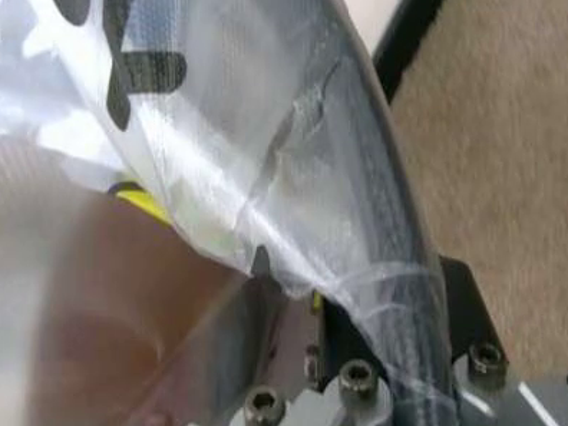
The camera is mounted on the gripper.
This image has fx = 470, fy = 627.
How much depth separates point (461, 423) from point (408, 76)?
0.441 m
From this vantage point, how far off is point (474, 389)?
0.083 m
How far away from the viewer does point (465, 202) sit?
0.440 m
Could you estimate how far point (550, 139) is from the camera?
0.391 m
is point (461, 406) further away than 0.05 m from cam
yep
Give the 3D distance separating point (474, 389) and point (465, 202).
0.386 m
